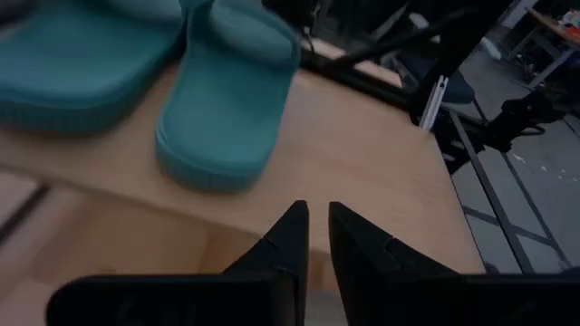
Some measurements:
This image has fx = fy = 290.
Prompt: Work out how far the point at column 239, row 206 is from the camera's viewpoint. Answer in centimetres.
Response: The depth is 20 centimetres.

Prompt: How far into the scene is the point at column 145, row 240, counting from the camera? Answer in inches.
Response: About 12 inches from the camera.

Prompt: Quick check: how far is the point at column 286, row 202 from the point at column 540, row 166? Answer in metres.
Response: Just about 3.10 metres.

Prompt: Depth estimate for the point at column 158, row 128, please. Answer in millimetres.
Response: That's 179 millimetres.

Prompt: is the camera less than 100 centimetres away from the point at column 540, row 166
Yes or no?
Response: No

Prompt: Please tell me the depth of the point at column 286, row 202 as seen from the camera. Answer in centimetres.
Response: It's roughly 21 centimetres from the lens.

